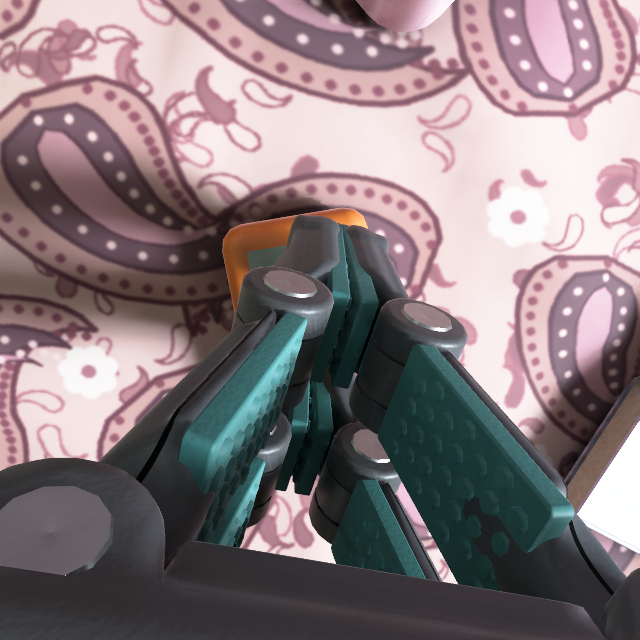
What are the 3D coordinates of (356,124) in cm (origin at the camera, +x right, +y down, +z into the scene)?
(1.2, -6.3, 16.4)

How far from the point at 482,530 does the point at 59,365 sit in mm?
152

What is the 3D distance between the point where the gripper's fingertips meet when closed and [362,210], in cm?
5.9

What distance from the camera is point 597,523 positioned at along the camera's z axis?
0.18 m

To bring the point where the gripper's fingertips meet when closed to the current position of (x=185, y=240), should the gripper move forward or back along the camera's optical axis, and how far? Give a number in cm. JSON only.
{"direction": "forward", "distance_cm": 3.3}

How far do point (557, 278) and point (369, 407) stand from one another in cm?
11.6

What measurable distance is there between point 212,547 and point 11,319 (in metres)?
0.15

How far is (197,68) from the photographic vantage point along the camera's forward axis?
15.3cm

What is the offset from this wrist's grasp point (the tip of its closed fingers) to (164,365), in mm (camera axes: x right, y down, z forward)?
(-52, 12, 44)

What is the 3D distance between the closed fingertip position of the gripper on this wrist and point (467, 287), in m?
0.07

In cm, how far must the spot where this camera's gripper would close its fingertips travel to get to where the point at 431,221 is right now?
7.0

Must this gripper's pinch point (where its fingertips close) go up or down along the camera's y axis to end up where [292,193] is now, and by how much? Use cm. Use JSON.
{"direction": "up", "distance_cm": 4.5}

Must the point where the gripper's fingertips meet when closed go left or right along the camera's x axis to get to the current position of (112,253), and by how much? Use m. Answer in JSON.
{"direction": "left", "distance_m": 0.066}

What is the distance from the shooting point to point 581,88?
0.555ft

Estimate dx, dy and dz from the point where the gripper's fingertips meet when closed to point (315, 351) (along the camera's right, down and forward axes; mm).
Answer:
(0, 2, -41)

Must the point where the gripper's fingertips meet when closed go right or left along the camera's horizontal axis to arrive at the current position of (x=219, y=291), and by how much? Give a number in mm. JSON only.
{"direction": "left", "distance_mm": 32}

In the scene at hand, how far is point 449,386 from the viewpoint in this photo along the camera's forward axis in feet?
0.24

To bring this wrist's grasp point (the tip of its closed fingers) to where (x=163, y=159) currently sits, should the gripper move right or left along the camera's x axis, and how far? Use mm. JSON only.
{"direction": "left", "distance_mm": 47}

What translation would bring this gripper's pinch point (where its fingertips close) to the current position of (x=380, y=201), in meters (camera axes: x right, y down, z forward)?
(0.021, -0.043, 0.041)

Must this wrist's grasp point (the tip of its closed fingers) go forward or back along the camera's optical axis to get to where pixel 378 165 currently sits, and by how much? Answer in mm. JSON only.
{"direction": "forward", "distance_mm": 39}
